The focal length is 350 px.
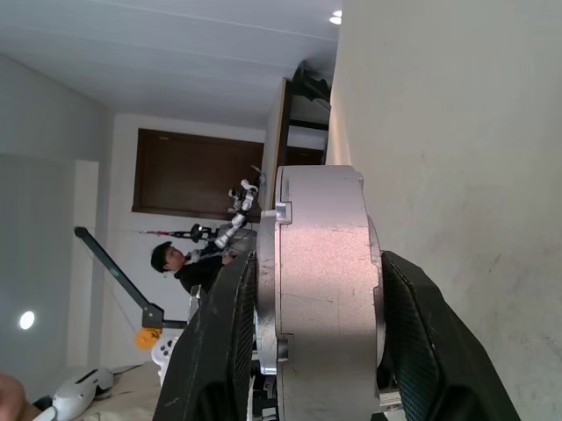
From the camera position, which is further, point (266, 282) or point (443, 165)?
point (443, 165)

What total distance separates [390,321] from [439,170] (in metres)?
0.23

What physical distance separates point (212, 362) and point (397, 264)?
48 mm

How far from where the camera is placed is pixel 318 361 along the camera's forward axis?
0.08m

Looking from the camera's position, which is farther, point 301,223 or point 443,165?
point 443,165

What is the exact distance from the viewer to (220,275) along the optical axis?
0.265 ft

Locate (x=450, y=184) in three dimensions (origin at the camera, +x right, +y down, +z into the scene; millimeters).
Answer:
(132, -19, 260)

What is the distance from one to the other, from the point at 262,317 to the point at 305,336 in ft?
0.04

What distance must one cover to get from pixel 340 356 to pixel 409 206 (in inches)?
10.45

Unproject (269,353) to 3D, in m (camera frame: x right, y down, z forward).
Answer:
(-0.002, 0.036, 0.085)

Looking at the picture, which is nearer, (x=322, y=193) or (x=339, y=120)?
(x=322, y=193)

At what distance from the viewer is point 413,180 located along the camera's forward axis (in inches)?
12.50

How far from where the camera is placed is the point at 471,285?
0.23 m

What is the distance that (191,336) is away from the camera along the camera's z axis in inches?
2.68

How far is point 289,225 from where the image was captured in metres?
0.09

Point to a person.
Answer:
[171, 261]

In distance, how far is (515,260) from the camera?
19.3 cm

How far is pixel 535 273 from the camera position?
181 mm
